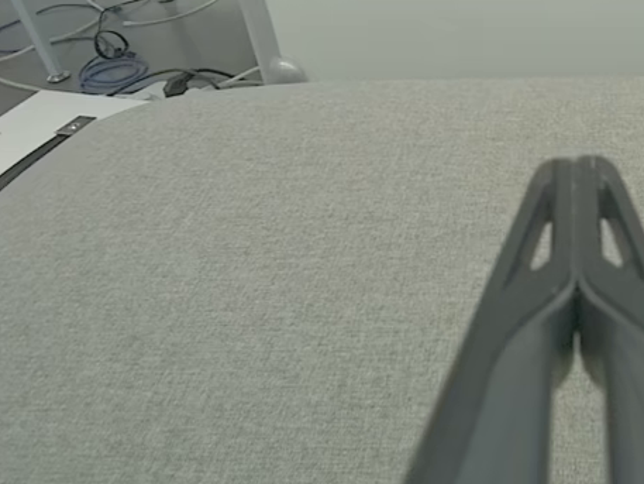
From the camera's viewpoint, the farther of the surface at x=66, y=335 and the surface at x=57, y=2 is the surface at x=57, y=2.
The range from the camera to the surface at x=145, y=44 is 151.8 cm.
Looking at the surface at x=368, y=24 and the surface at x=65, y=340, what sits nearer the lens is the surface at x=65, y=340.
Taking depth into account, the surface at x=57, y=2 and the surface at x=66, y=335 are 161.2 cm apart.
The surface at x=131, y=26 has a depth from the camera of 159.9 cm.
